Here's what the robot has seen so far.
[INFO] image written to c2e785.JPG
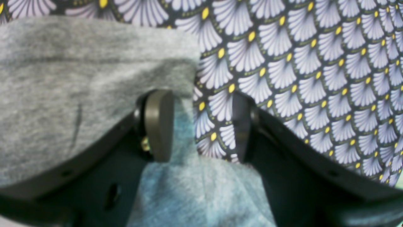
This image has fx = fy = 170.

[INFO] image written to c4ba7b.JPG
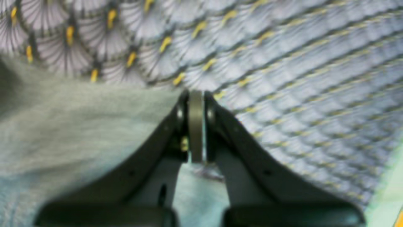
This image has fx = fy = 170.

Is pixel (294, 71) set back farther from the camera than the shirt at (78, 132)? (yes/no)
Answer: Yes
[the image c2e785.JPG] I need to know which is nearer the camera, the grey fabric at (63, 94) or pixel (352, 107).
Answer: The nearer to the camera, of the grey fabric at (63, 94) and pixel (352, 107), is the grey fabric at (63, 94).
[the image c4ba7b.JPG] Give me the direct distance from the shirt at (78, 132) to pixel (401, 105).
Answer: The segment joining the shirt at (78, 132) and pixel (401, 105) has a length of 37.6 cm.
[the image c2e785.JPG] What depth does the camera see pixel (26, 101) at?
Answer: Along the camera's viewing axis, pixel (26, 101) is 9.6 cm out.
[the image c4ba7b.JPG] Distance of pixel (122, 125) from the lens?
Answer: In camera coordinates, pixel (122, 125) has a depth of 13.7 cm.
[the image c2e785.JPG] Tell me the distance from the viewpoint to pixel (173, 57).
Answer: The camera sees pixel (173, 57) at a depth of 11.4 cm.
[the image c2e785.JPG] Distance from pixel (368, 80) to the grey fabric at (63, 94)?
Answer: The real-world distance between the grey fabric at (63, 94) and pixel (368, 80) is approximately 25.8 cm.
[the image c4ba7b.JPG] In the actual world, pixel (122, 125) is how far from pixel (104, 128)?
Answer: As the crow flies, pixel (122, 125) to pixel (104, 128) is 1.3 cm.
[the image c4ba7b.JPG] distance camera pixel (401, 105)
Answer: The range from the camera to pixel (401, 105) is 22.8 cm.
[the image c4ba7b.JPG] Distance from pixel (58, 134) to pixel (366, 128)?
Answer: As the crow flies, pixel (366, 128) to pixel (58, 134) is 33.1 cm.
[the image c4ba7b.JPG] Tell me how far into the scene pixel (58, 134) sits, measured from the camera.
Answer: The range from the camera to pixel (58, 134) is 12.6 cm.
